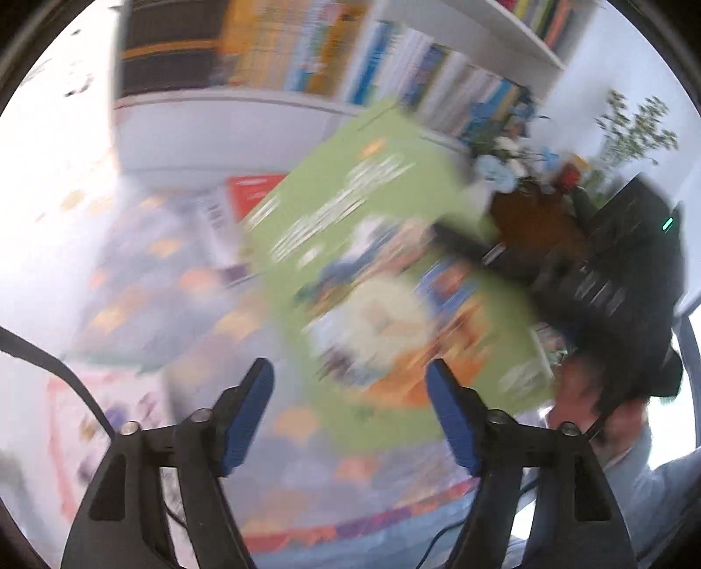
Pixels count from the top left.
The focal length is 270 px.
Depth-wise, the surface at (308, 113) exceeds the surface at (152, 219) by 9.7 cm.
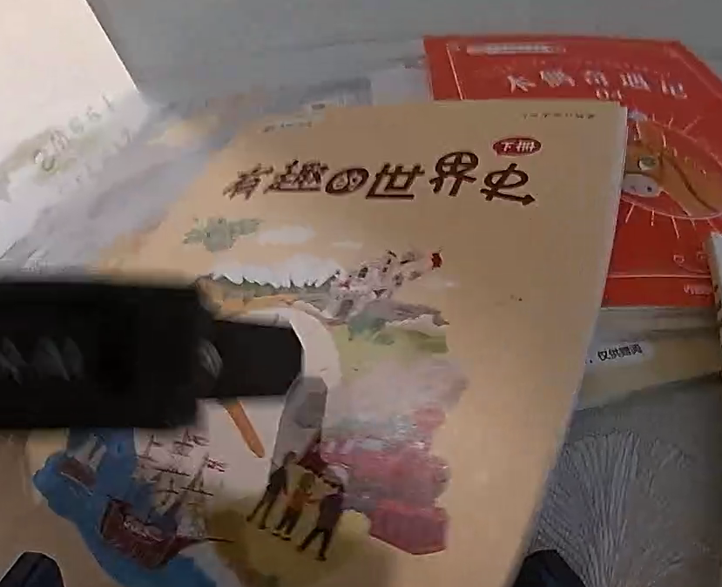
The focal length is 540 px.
Depth-wise, the surface at (150, 462) exceeds the surface at (707, 495) by 3.1 cm.
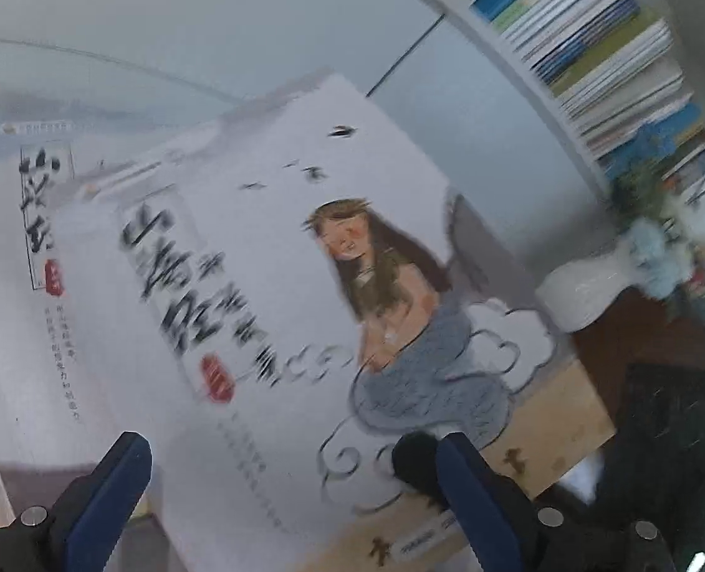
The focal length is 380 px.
Depth-wise, the surface at (389, 68) exceeds the surface at (73, 452) by 21.7 cm.
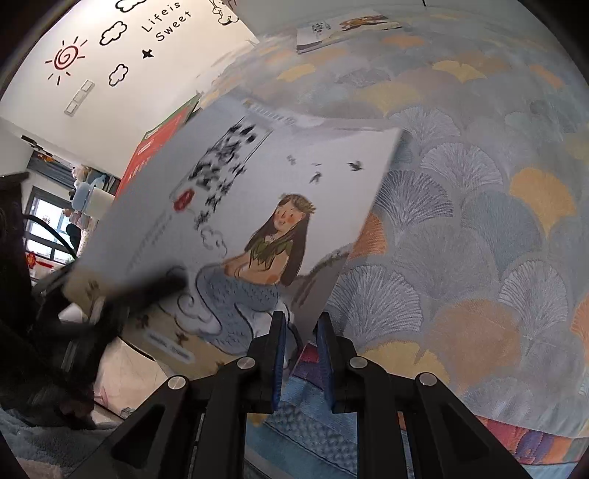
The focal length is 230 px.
Depth-wise, the surface at (150, 116) exceeds the surface at (265, 425) by 93.5 cm.
